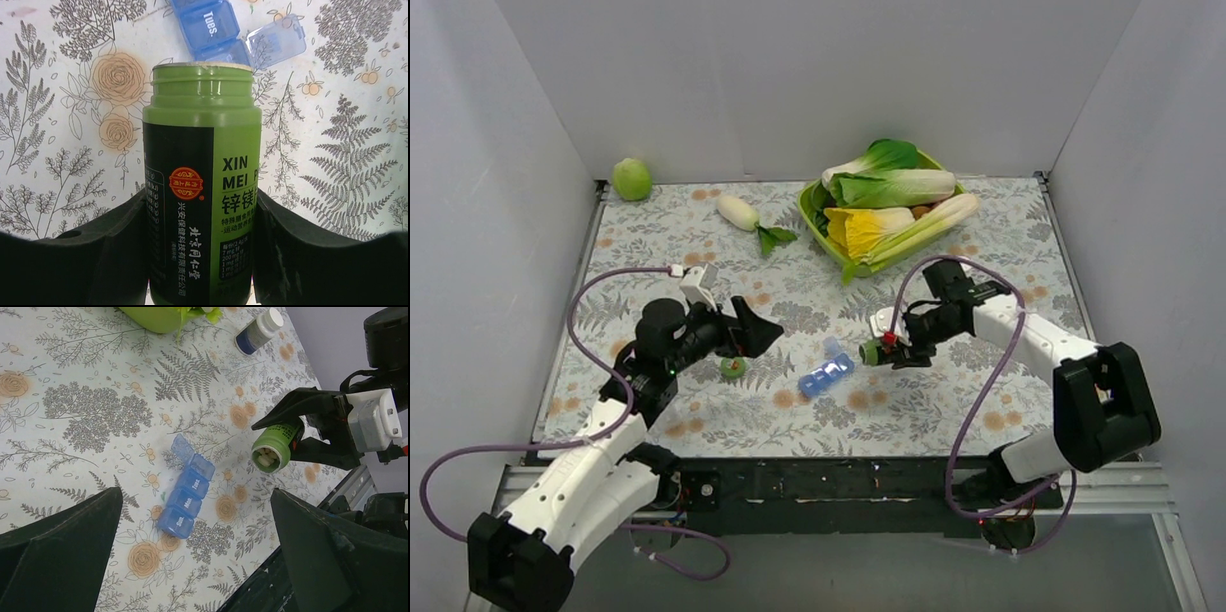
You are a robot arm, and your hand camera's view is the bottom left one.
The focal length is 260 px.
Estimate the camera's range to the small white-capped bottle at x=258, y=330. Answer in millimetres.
Approx. 476 mm
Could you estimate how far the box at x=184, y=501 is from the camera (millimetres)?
Approx. 325 mm
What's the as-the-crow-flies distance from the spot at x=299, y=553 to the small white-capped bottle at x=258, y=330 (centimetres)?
Approx. 46.5 cm
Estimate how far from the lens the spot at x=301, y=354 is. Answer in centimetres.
Approx. 68.8 cm
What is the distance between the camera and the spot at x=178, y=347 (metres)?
Approx. 0.423 m
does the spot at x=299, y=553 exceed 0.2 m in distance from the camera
No
